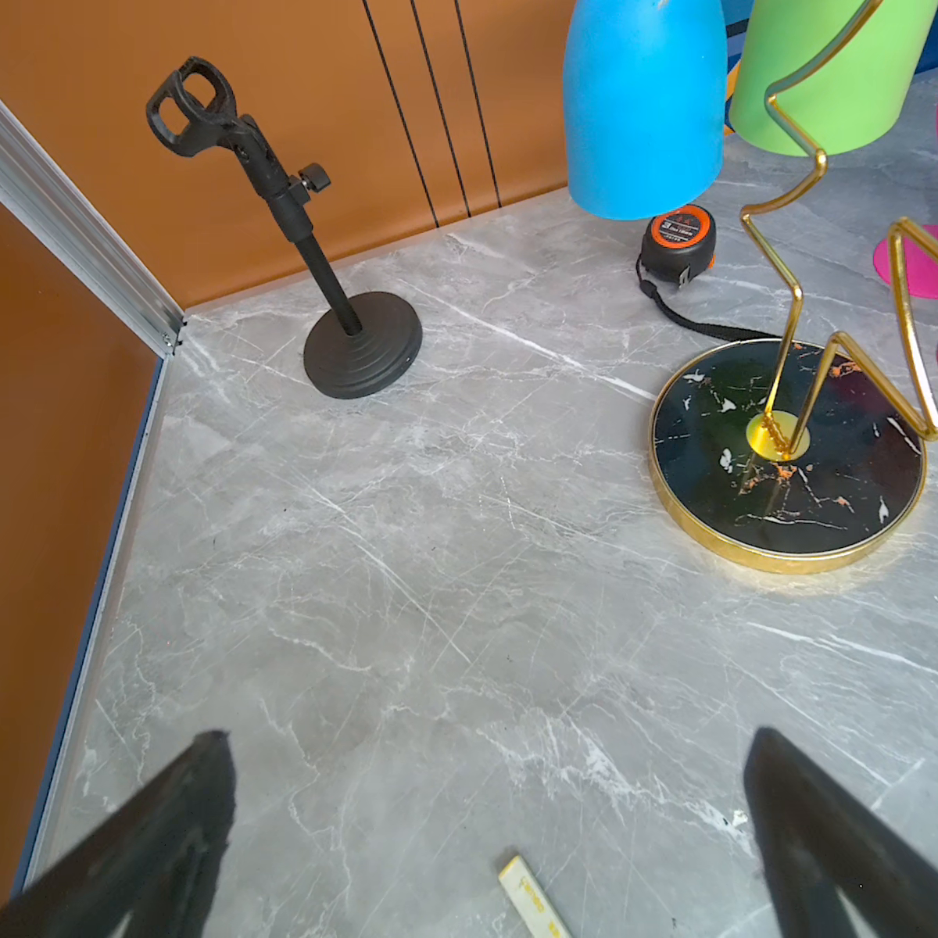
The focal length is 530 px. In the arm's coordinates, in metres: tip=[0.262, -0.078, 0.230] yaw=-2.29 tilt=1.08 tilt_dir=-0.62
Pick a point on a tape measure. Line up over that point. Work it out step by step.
Tape measure: at (682, 244)
Spot straight below the gripper: (578, 816)
Offset right in the image: about 0.119 m
Offset up in the image: about 0.353 m
Image right, in the arm's axes = (cos(yaw), sin(yaw)) = (cos(-2.29), sin(-2.29)) = (-0.659, -0.752)
Image up, in the arm's axes = (-sin(yaw), cos(yaw)) = (0.752, -0.659)
Move = offset right * image right + offset up * image up = 0.119 * (-0.659, -0.752) + 0.353 * (0.752, -0.659) = (0.187, -0.322) m
Target = tip + move = (0.262, -0.078) + (0.187, -0.322) = (0.449, -0.400) m
Distance to move = sqrt(0.187^2 + (-0.322)^2) = 0.372 m
Lined up to begin with (within 0.02 m)? 0.372 >= 0.02, so no
